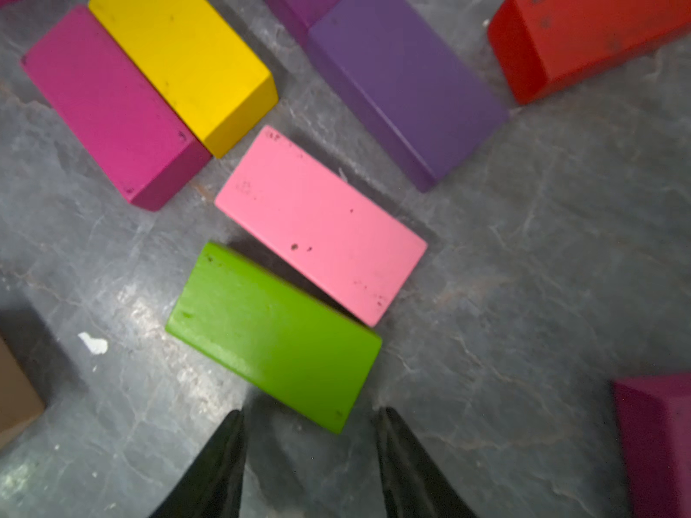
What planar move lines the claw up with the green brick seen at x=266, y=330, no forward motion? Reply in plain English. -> About 1.4cm to the left and 3.0cm up.
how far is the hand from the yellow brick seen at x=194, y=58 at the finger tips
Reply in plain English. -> Something like 11.6cm.
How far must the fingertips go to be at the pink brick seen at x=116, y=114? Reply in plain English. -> approx 11.2cm
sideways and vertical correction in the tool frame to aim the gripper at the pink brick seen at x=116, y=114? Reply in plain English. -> To line the gripper up with the pink brick seen at x=116, y=114 in its own frame, it should move 6.3cm to the left and 8.5cm up.
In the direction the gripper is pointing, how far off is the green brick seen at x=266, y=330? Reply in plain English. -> Estimated 0.7cm.
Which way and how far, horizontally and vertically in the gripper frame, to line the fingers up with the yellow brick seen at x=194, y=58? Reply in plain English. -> Move the gripper 3.8cm to the left and 10.0cm up.
